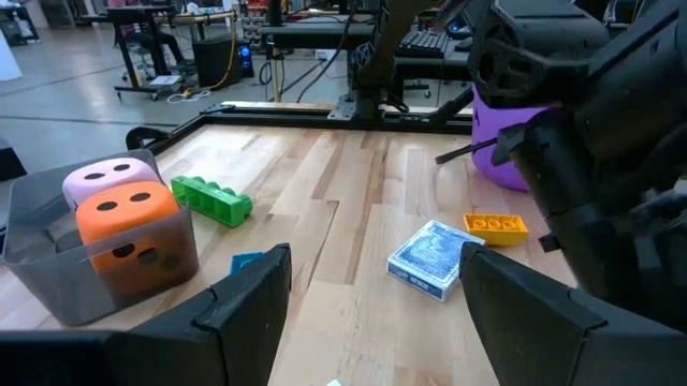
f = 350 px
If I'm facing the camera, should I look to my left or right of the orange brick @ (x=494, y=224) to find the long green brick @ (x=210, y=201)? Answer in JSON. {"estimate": "right"}
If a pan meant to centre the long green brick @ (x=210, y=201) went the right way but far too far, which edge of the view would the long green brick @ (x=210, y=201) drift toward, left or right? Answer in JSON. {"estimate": "right"}
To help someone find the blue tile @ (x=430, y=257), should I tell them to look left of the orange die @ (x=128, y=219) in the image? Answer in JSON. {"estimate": "no"}
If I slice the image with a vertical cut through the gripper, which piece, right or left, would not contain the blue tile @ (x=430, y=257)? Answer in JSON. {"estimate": "left"}
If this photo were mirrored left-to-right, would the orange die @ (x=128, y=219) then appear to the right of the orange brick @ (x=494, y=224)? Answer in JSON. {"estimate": "yes"}
